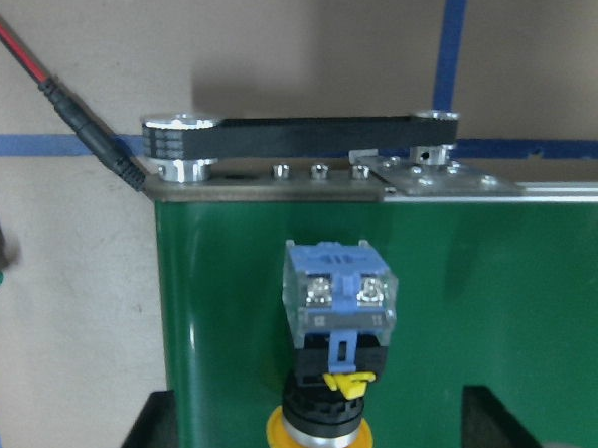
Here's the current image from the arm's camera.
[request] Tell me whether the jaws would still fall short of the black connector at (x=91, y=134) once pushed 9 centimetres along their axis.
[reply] no
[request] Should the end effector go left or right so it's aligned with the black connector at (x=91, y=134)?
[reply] left
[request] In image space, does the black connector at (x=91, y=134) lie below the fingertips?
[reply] no
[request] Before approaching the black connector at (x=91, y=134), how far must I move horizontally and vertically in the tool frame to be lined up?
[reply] 9.6 centimetres to the left, 9.5 centimetres up
